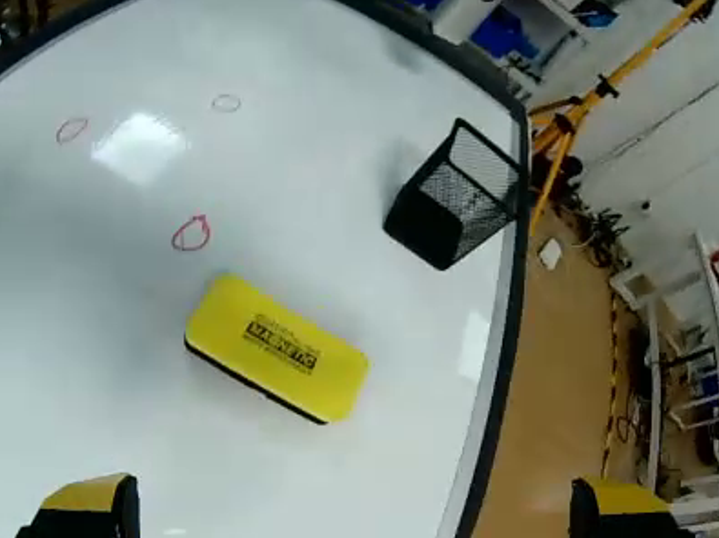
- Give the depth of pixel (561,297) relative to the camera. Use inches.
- About 70.6 in.
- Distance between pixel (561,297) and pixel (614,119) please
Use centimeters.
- Somewhere around 126.4 cm.
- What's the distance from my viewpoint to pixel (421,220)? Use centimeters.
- I'd estimate 30.7 cm.
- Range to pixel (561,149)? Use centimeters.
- Close to 155.8 cm.
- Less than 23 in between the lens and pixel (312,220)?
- yep
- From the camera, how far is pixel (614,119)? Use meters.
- Pixel (614,119) sits about 1.915 m away.
